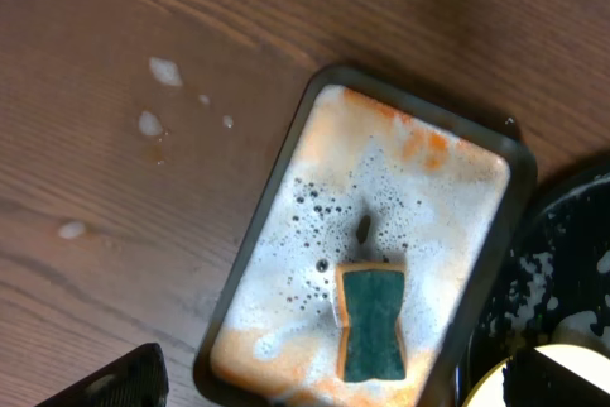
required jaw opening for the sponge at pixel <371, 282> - 4.3 cm.
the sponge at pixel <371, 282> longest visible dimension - 9.1 cm.
